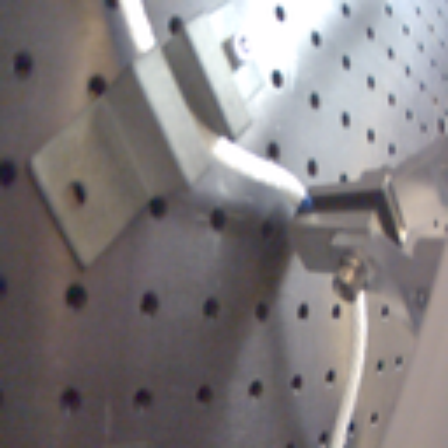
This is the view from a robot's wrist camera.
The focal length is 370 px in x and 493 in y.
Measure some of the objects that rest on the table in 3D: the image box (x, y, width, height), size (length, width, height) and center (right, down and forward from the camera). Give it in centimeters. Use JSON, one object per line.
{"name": "gray metal bracket", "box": [32, 49, 178, 217], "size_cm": [3.7, 2.9, 2.8], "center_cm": [-3.0, -1.2, 9.8]}

